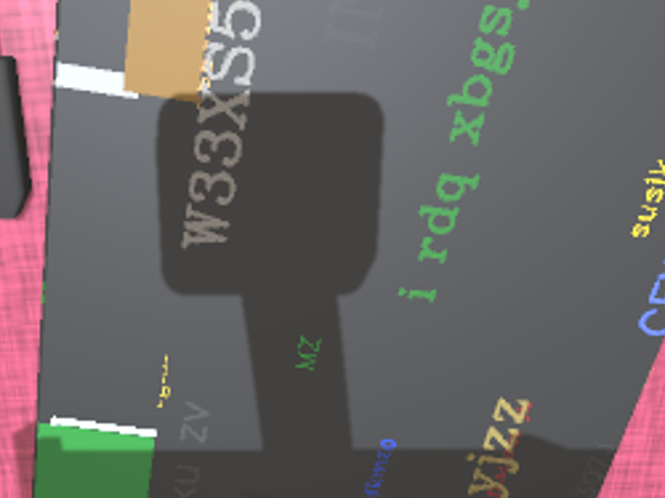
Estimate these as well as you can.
Tell me the distance from the viewpoint to the box at 373,198. Report lengths in centimeters. Digits only.
Answer:
13.6
Tell me the distance from the viewpoint to pixel 152,179. Report lengths in centimeters. Digits only.
Answer:
13.0
Tell me the distance from the viewpoint to pixel 543,395. Report lengths in centimeters. Digits only.
Answer:
15.2
